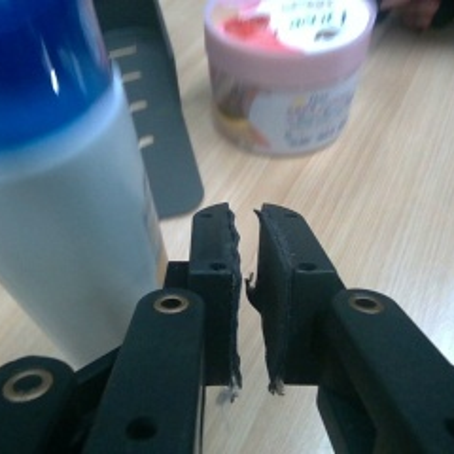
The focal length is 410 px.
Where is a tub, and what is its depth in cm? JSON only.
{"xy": [288, 65], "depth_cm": 21.0}
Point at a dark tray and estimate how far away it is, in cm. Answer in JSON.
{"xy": [171, 142], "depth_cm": 27.2}
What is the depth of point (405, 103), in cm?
28.7
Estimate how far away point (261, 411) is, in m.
0.168
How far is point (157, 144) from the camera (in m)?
0.272
